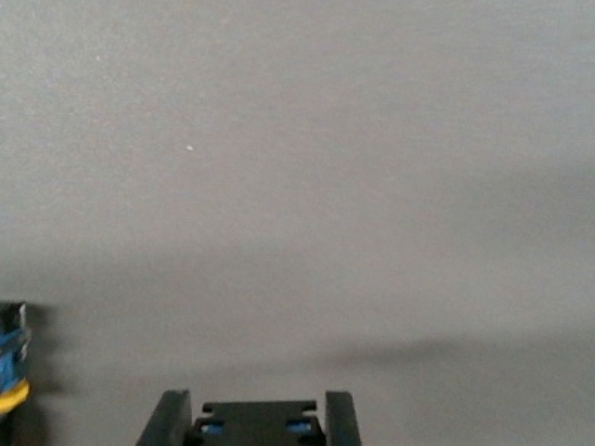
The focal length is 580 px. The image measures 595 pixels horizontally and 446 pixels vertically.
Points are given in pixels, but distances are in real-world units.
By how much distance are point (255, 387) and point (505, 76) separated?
15.5 cm

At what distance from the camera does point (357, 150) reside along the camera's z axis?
216 millimetres

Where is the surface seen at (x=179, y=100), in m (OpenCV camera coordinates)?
(-0.045, -0.047, 0.218)

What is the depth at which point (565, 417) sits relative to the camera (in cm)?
23.0

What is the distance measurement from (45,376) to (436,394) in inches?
6.53

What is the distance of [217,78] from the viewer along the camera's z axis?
0.706 feet

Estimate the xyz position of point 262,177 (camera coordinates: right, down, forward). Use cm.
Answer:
(-1.4, -1.7, 22.1)

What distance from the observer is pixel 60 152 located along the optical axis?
0.225 metres

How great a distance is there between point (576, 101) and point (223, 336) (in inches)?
6.30

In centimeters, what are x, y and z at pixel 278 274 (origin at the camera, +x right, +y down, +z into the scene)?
(-0.8, 2.0, 22.8)

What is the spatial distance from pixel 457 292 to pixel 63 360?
16.7 centimetres

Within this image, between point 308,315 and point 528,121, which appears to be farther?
point 308,315

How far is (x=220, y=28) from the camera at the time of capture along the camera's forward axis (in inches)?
8.33

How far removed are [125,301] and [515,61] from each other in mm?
176

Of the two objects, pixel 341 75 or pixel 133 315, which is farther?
pixel 133 315

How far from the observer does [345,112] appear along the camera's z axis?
8.43 inches

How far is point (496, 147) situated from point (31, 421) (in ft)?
0.741

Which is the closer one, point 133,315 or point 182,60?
point 182,60

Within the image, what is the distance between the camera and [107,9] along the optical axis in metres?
0.213

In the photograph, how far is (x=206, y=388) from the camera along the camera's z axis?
24.0 centimetres

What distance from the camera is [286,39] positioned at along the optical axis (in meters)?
0.211
